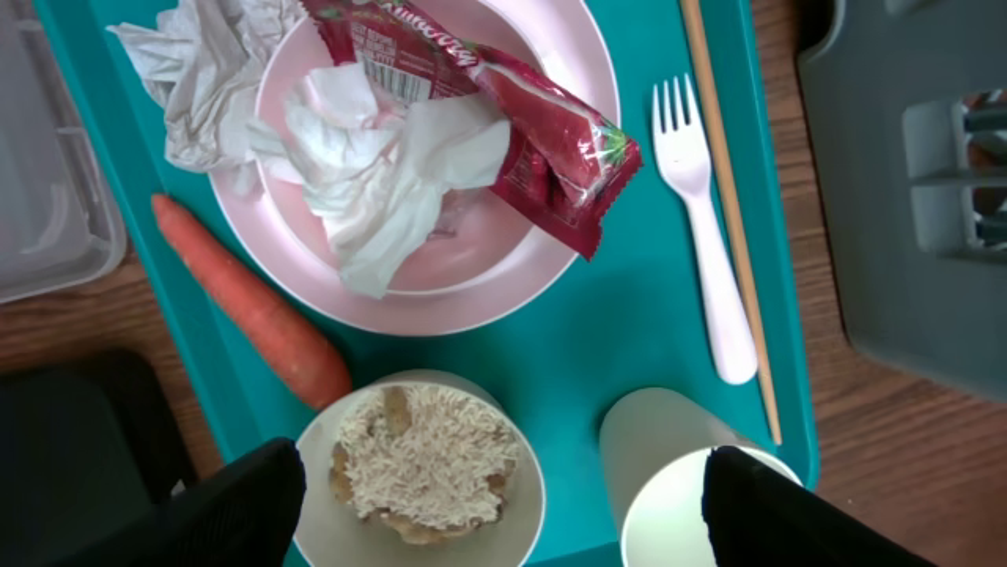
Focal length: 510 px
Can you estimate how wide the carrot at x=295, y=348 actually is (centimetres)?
about 2.2 centimetres

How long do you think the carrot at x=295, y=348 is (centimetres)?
about 12.5 centimetres

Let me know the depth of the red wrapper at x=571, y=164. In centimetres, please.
about 17.5 centimetres

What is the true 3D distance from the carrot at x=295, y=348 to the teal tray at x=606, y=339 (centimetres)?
about 15.5 centimetres

